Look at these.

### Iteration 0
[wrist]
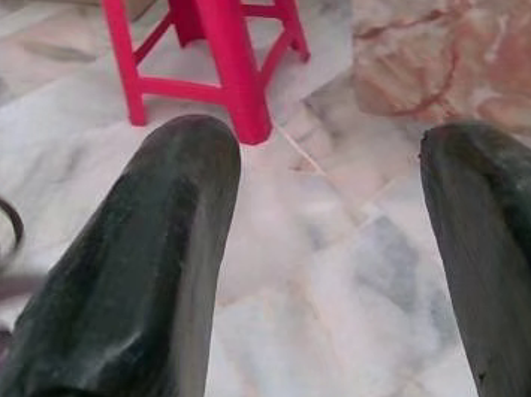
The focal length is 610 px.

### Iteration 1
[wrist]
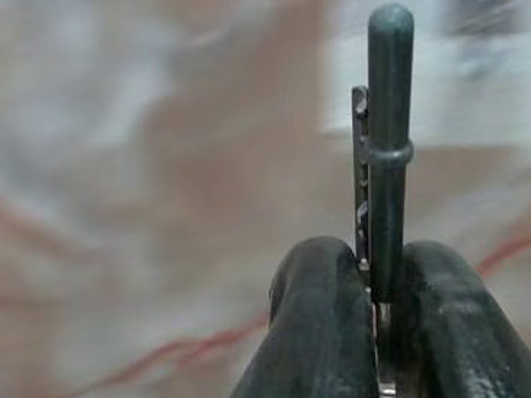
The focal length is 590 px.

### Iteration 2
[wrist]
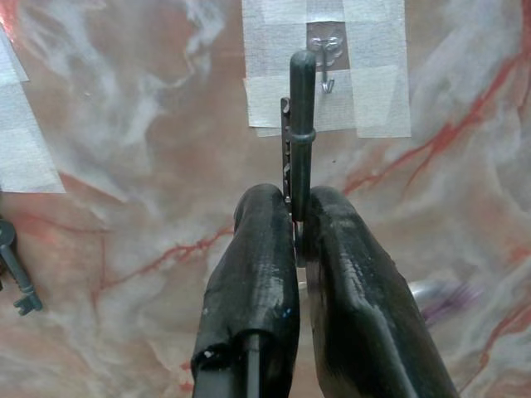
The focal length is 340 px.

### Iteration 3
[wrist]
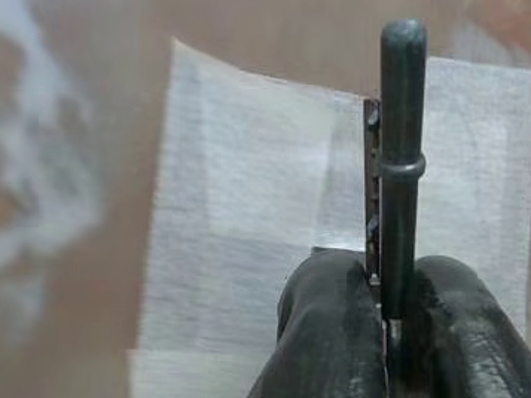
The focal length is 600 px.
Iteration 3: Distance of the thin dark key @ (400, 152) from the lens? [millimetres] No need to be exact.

About 78 mm.

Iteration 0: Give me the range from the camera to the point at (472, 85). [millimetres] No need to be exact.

About 821 mm.

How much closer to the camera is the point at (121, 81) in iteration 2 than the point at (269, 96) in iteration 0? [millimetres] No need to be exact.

1167 mm.

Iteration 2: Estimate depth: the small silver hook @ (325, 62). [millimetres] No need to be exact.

About 186 mm.

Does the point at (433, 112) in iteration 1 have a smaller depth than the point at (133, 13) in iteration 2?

No.

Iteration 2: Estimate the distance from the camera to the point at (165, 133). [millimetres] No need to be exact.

About 188 mm.

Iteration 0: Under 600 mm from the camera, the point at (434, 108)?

No.

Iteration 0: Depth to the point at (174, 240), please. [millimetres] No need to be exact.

About 66 mm.

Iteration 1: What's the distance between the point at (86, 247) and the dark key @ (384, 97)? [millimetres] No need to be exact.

About 147 mm.

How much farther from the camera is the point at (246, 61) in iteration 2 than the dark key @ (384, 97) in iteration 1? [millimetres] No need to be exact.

102 mm.

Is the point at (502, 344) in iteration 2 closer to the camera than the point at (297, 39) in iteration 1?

No.

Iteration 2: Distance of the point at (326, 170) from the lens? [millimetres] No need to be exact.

About 210 mm.

